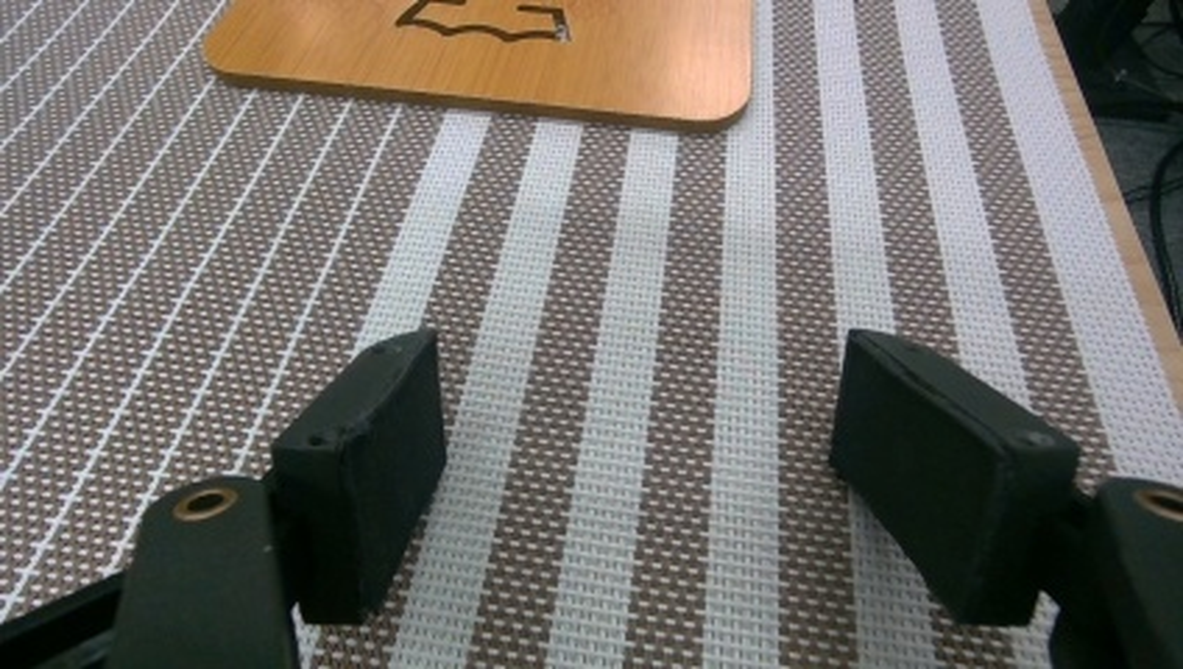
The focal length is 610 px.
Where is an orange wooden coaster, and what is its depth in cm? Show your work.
Position in the image: (634, 62)
Opposite edges: (213, 65), (749, 65)
Apparent size = 749 − 213 = 536 px
Real size ≈ 13.6 cm
Distance = focal length × real size / apparent size = 610 × 13.6 / 536 = 15.5 cm
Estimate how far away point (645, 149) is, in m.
0.142
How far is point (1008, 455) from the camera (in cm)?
6.1
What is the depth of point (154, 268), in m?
0.124
